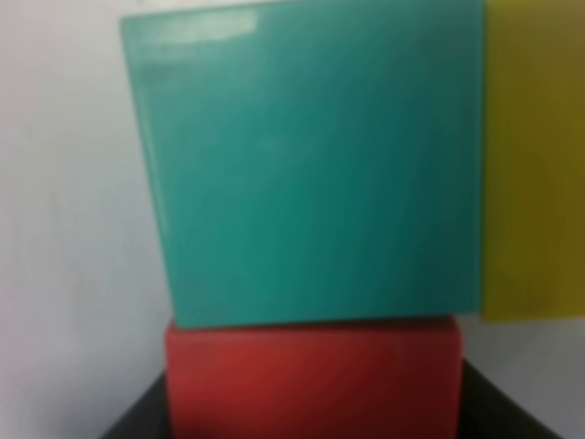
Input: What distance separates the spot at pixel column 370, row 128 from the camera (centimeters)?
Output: 7.3 centimeters
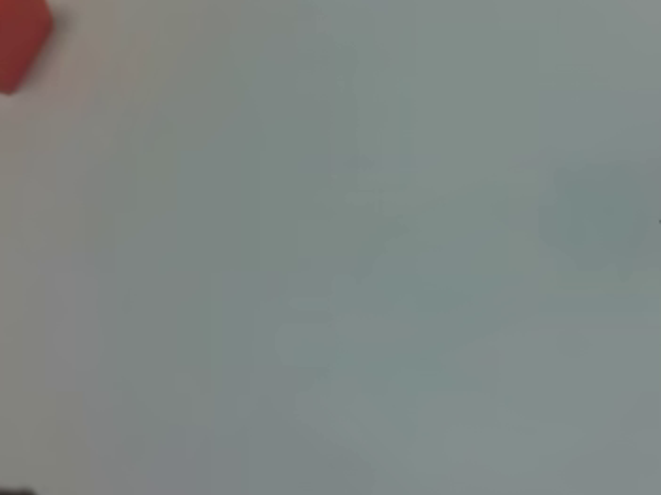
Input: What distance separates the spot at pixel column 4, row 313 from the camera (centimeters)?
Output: 40.5 centimeters
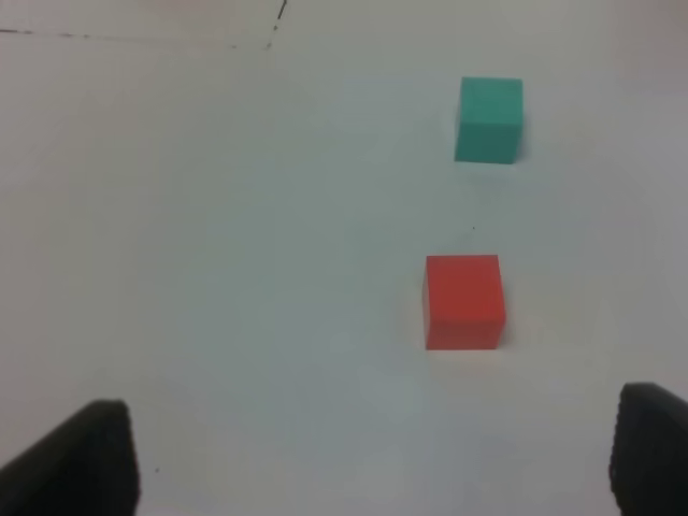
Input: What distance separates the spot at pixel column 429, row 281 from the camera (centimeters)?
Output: 36.4 centimeters
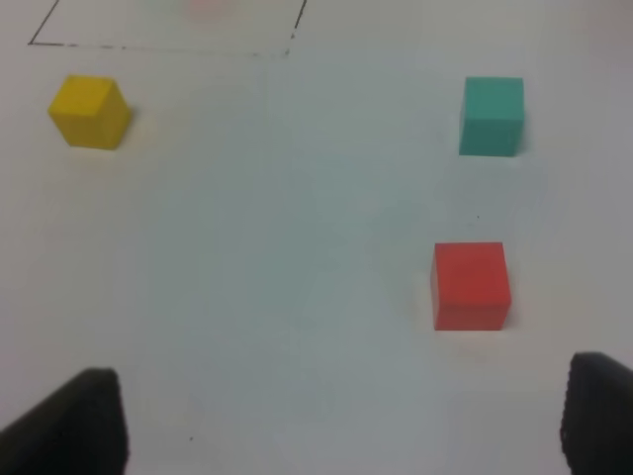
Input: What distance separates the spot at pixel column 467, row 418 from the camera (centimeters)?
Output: 35.0 centimeters
